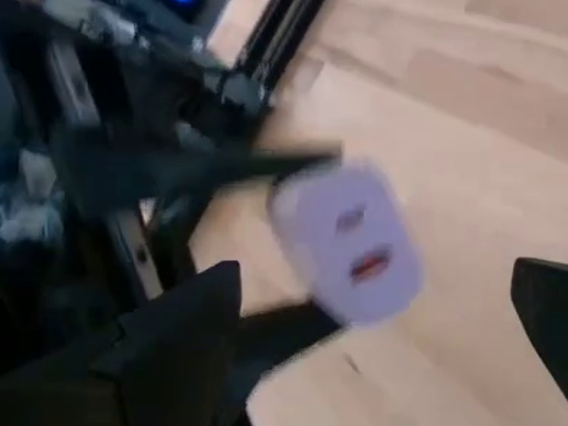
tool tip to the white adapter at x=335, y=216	0.03 m
